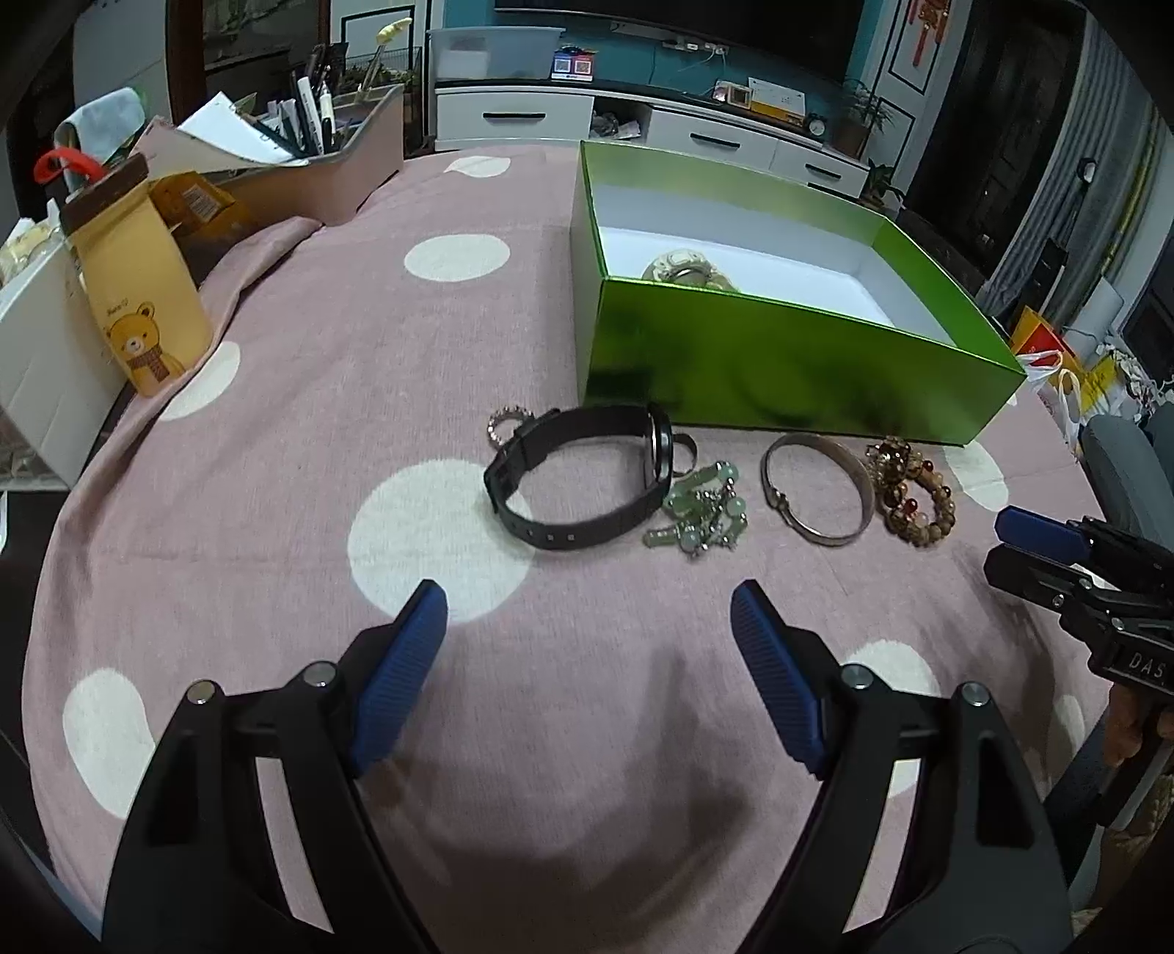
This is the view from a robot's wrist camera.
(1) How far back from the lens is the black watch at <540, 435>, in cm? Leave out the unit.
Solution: 17.3
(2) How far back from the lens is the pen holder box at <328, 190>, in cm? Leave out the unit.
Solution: 27.0
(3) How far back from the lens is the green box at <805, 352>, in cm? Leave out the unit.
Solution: 16.8
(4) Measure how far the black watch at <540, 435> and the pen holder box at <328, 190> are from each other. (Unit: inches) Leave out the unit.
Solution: 11.8
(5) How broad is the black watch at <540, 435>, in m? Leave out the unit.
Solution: 0.065
